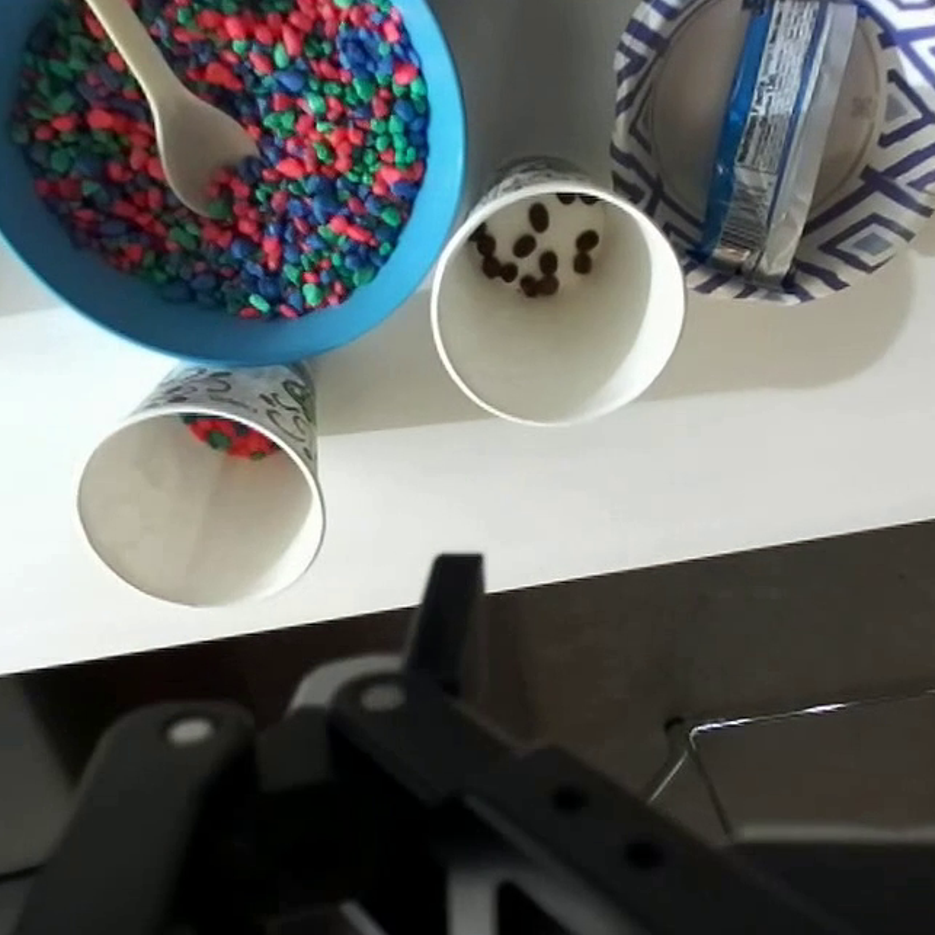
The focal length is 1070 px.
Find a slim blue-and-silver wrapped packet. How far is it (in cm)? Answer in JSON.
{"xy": [775, 128], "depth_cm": 42.8}
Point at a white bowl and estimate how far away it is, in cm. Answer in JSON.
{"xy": [924, 98], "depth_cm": 43.6}
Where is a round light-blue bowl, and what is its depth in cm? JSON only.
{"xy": [195, 333], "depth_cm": 41.8}
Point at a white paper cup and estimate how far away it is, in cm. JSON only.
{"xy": [179, 521], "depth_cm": 44.3}
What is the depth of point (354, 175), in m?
0.409
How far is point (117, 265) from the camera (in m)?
0.416
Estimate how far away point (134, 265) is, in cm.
41.9
